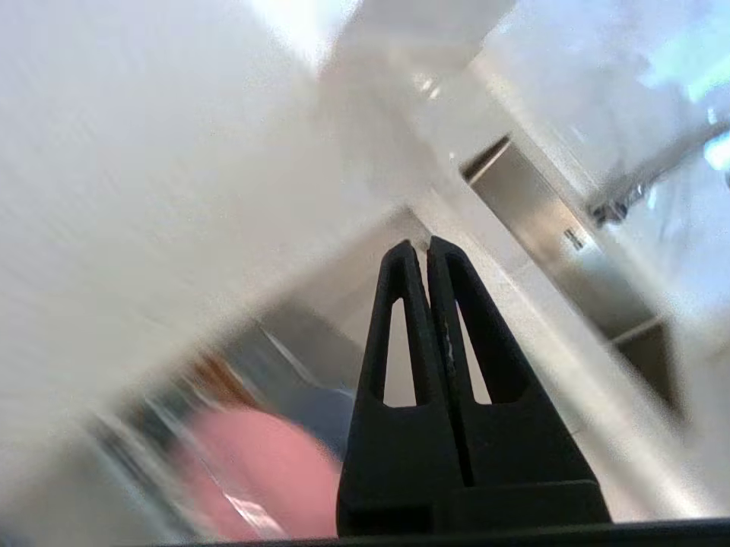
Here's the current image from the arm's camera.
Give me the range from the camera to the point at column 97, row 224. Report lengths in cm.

26.9 cm

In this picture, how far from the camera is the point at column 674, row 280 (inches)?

39.8 in

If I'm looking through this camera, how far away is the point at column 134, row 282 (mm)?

264 mm

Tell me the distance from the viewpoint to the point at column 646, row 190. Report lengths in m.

0.953 m

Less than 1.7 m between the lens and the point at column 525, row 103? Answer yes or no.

yes

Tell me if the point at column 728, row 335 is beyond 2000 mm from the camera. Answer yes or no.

no

